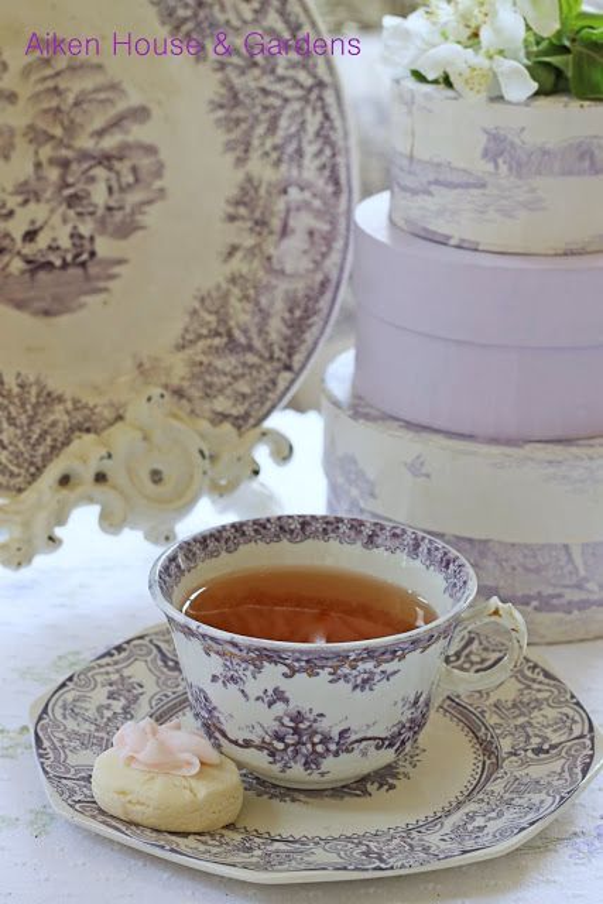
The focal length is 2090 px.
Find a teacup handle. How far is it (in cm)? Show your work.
Pixel: (497, 670)
Opposite edges: (437, 702), (514, 608)
Span in the image = √((514 - 437)² + (702 - 608)²) = 122 px
True span ≈ 3.8 cm
Distance from the camera = focal length · true span / span in the image = 2090 · 3.8 / 122 = 65.1 cm
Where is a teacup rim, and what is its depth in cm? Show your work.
Pixel: (309, 646)
Opposite edges: (151, 595), (476, 592)
Span in the image = √((476 - 151)² + (595 - 592)²) = 325 px
True span ≈ 9.6 cm
Distance from the camera = focal length · true span / span in the image = 2090 · 9.6 / 325 = 61.7 cm
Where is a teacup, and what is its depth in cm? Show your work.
Pixel: (325, 680)
Opposite edges: (178, 657), (526, 640)
Span in the image = √((526 - 178)² + (657 - 640)²) = 348 px
True span ≈ 10.2 cm
Distance from the camera = focal length · true span / span in the image = 2090 · 10.2 / 348 = 61.3 cm
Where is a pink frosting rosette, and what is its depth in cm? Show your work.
Pixel: (164, 747)
Opposite edges: (113, 739), (219, 756)
Span in the image = √((219 - 113)² + (756 - 739)²) = 107 px
True span ≈ 3.1 cm
Distance from the camera = focal length · true span / span in the image = 2090 · 3.1 / 107 = 60.6 cm
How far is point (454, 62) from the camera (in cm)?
69.3
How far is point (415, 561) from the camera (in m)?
0.660
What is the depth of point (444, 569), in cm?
64.9
